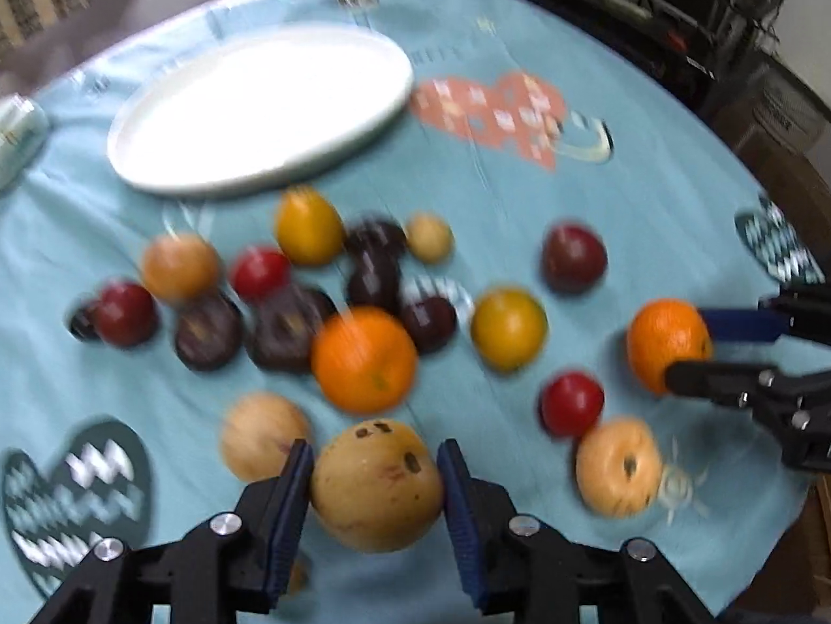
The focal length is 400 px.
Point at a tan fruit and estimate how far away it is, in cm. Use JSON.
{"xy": [376, 488], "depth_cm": 9.3}
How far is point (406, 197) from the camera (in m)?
0.239
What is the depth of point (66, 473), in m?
0.171
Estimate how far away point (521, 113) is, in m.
0.277
